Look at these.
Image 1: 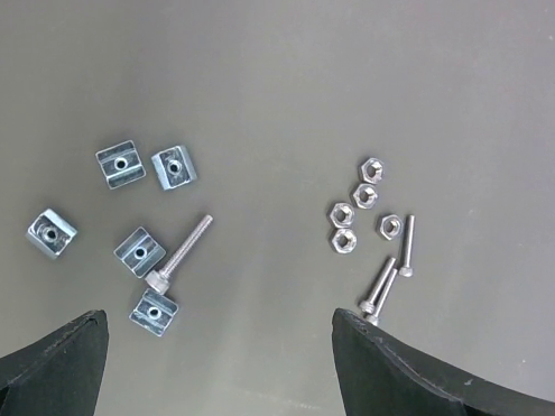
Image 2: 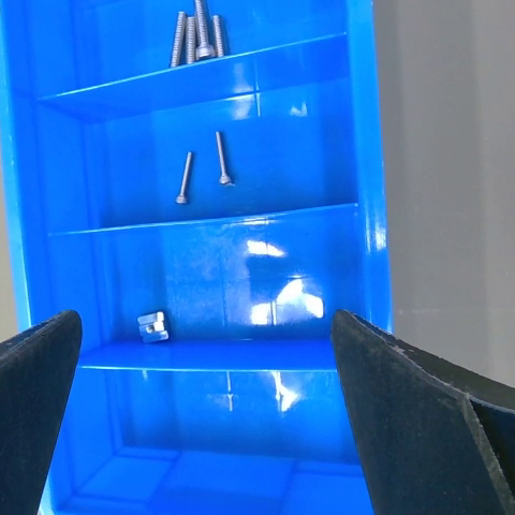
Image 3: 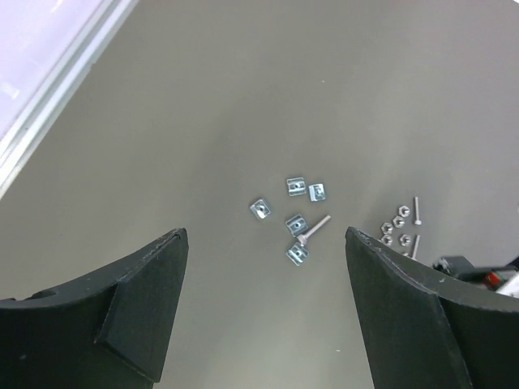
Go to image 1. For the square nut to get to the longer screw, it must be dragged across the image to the right.
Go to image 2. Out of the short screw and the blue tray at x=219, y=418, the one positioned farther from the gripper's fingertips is the blue tray.
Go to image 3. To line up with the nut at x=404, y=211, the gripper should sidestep right.
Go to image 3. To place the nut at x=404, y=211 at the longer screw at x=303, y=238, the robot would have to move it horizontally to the left in the image.
